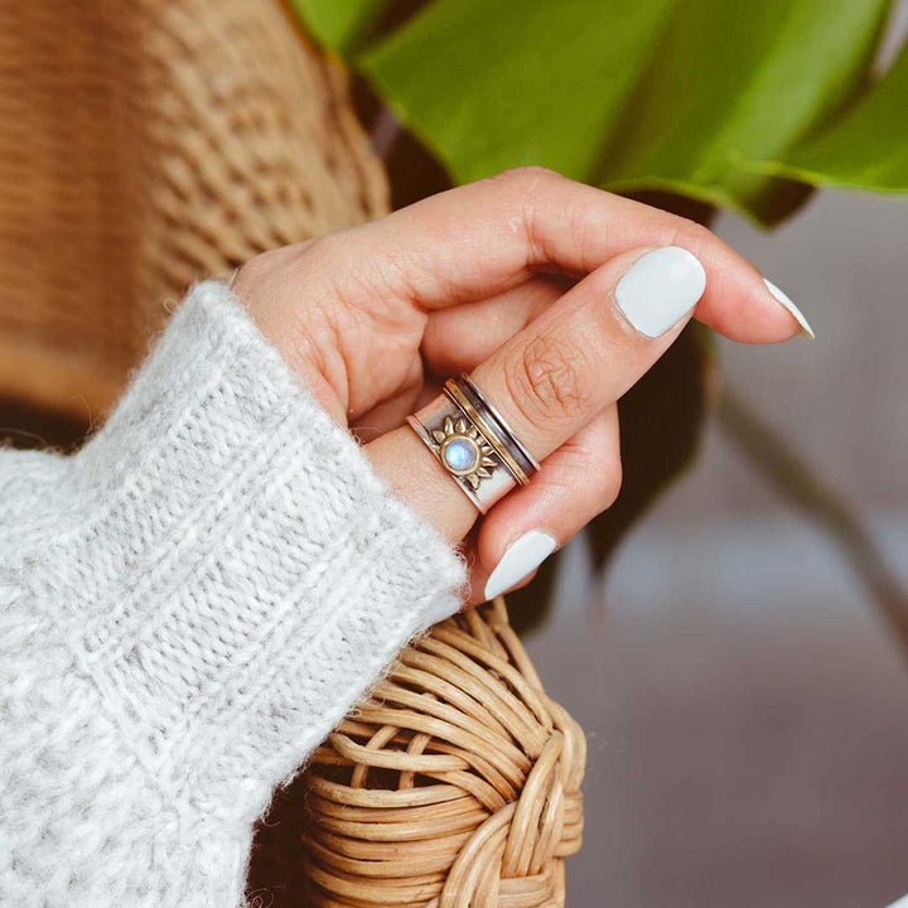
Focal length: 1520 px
How far does the spot at pixel (331, 719) lie from the point of view of this shot? Answer: 26.6 centimeters
Estimate the camera's range to the ring at (473, 443). Answer: 27.1 centimeters
Compute the depth of the spot at pixel (703, 130) in camera coordinates. Answer: 35.2 centimeters
How far is the spot at pixel (703, 130) away from the ring at (473, 443)? Answer: 12.2 centimeters
From the camera, how far is the spot at pixel (710, 598)? Answer: 35.9 centimeters
Please verify whether the lens is less than 80 centimeters from the spot at pixel (670, 575). Yes or no? Answer: yes
